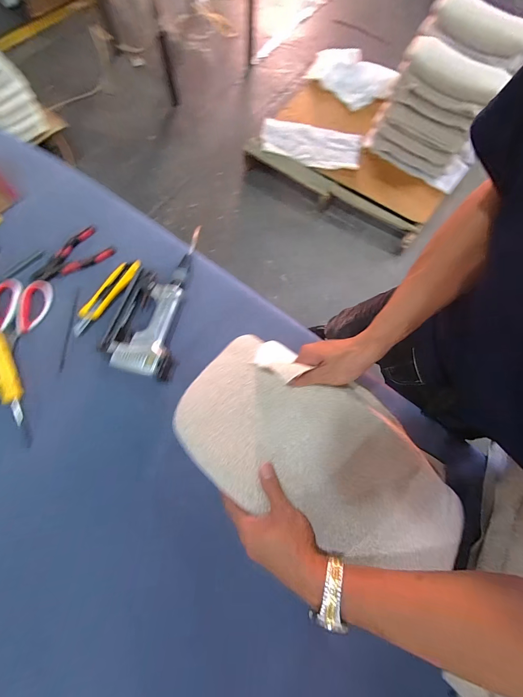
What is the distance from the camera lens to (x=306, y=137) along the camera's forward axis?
153.3cm

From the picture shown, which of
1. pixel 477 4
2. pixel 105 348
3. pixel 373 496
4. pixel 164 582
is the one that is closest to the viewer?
pixel 373 496

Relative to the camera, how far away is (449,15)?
4.042 ft

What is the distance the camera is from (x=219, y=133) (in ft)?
5.86

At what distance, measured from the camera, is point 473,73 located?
1194 millimetres

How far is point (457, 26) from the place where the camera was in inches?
48.83

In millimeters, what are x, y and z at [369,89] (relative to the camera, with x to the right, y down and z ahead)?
(633, -1521, 1675)

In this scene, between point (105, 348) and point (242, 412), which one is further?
point (105, 348)

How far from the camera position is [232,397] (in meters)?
0.40

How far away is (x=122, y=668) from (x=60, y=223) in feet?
2.71

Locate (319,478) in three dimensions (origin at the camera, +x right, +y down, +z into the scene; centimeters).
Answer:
(7.6, 16.9, 37.3)

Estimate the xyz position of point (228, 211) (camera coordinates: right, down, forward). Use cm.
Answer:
(-18.1, -74.7, 155.3)

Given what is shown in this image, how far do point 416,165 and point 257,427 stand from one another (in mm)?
1676

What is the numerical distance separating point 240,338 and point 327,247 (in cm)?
122.3

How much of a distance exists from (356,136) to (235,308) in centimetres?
153.8

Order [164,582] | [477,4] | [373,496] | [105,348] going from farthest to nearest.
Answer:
1. [477,4]
2. [164,582]
3. [105,348]
4. [373,496]

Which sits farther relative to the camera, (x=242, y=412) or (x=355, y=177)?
(x=355, y=177)

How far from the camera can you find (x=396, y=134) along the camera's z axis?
1.38m

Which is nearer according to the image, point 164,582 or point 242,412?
point 242,412

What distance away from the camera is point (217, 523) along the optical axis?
0.72 metres

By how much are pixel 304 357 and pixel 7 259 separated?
607mm

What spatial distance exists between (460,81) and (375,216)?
58.5 centimetres

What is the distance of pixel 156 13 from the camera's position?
1487 millimetres
